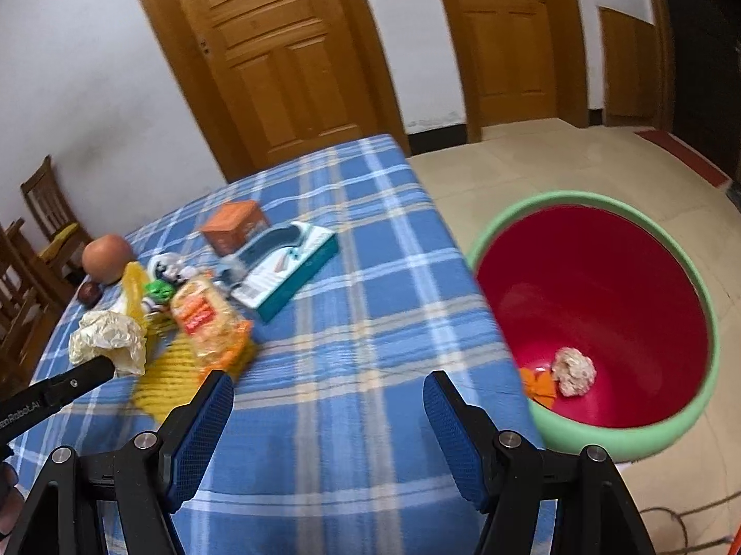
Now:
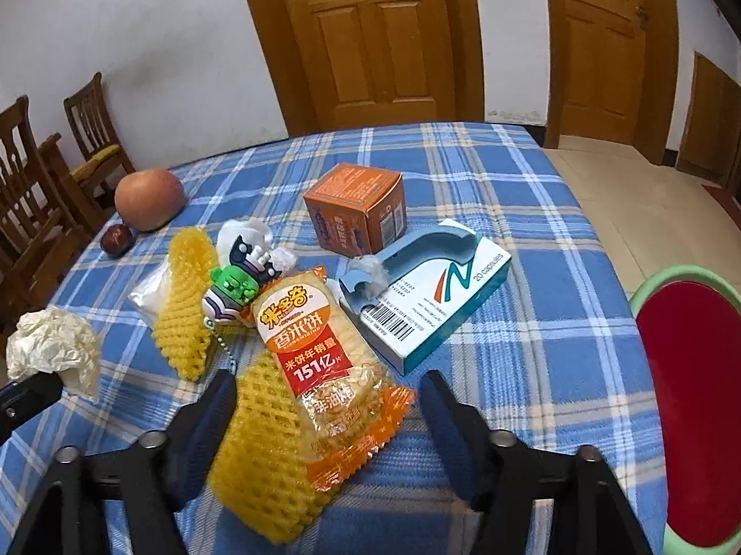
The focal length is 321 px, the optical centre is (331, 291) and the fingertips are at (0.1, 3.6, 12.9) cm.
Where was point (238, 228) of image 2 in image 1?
[159, 258]
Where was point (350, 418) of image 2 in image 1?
[216, 343]
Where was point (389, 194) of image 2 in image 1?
[248, 216]
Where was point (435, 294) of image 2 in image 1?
[275, 268]
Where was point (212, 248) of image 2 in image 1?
[145, 272]
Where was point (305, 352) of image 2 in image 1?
[192, 314]
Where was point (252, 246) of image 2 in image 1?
[166, 266]
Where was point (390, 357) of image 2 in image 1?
[251, 312]
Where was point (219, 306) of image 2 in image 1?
[151, 304]
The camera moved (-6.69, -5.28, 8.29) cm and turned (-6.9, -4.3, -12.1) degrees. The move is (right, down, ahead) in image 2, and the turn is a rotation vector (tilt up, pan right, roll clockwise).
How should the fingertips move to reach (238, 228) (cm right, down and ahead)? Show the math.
In image 1: (159, 258)
Lens distortion: too large to triangulate
Estimated depth ≈ 16.7 cm
Right of the camera ≈ -5.0 cm
Down from the camera ≈ -3.4 cm
From the fingertips = (right, down, depth) - fingertips = (-5.0, -3.4, 16.7) - (0.1, 3.6, 12.9) = (-5.1, -7.0, 3.8) cm
Would closing now pinch that exact spot? no
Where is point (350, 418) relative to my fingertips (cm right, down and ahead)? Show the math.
In image 1: (216, 343)
Lens distortion: small
With the camera's turn undone = (216, 343) rotated by (6.9, 4.3, 12.1) degrees = (239, 282)
Parallax in y = 282 - 418 = -136 px
Pixels from centre = 282 - 291 = -9 px
Depth = (focal length × move down - pixels from centre × move ahead) / parallax = (321 × (-5.28) - (-9) × 8.29) / (-136) = (-1694.88 - (-74.61)) / (-136) = -1620.27 / (-136) = 11.9 cm
Right of the camera ≈ 0.7 cm
Down from the camera ≈ 5.0 cm
From the fingertips = (right, down, depth) - fingertips = (0.7, 5.0, 11.9) - (0.1, 3.6, 12.9) = (0.6, 1.4, -1.0) cm
Would closing now pinch that exact spot? maybe
